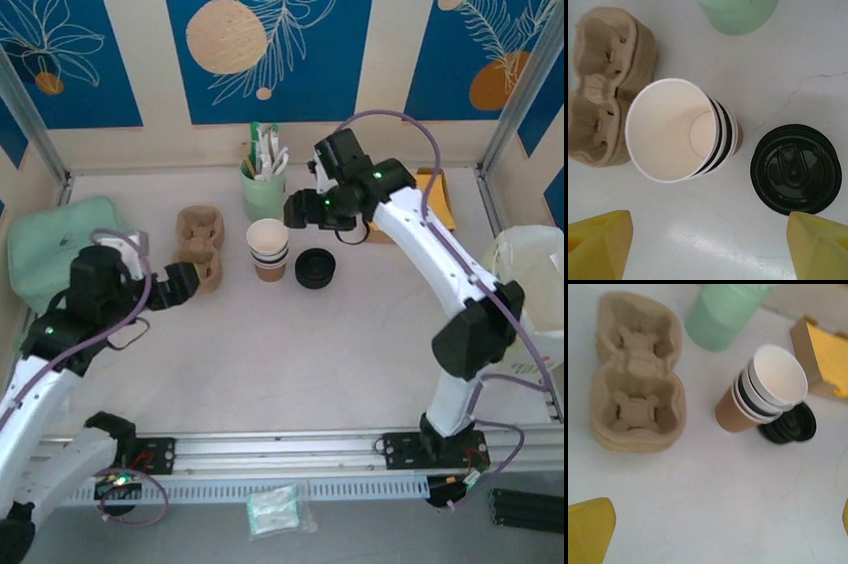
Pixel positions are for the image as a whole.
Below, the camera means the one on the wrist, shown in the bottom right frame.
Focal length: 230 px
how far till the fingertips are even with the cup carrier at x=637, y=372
about 0.206 m
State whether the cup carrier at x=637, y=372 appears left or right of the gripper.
left
